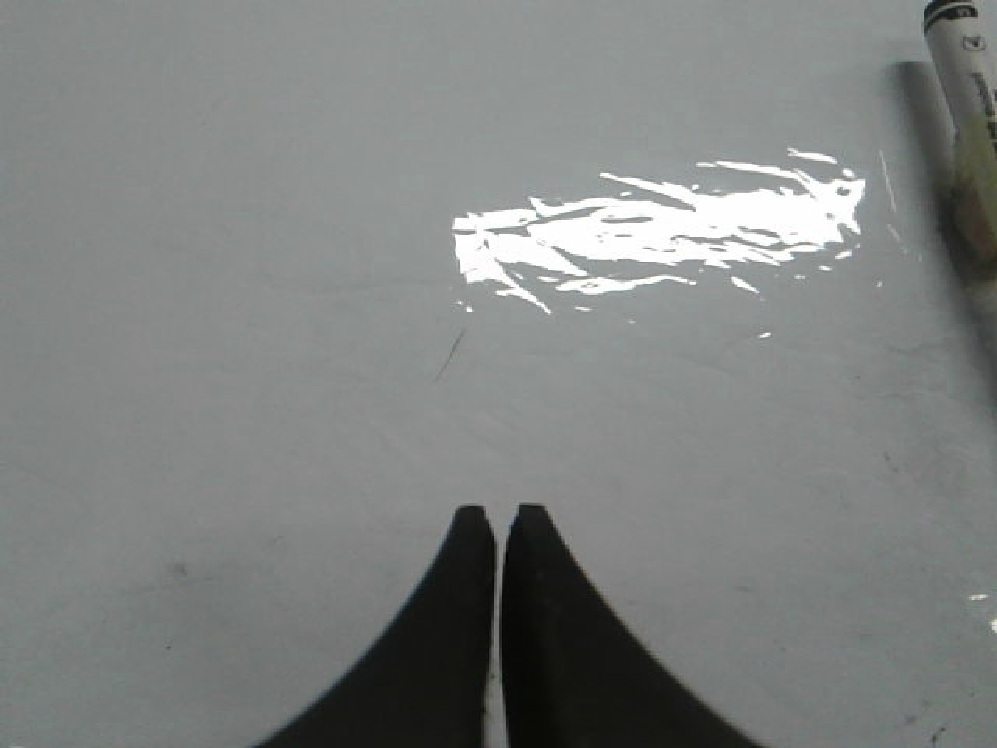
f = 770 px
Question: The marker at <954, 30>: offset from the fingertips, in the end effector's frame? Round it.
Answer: right by 6 inches, then up by 3 inches, then forward by 6 inches

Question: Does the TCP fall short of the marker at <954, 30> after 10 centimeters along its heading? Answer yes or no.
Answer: yes

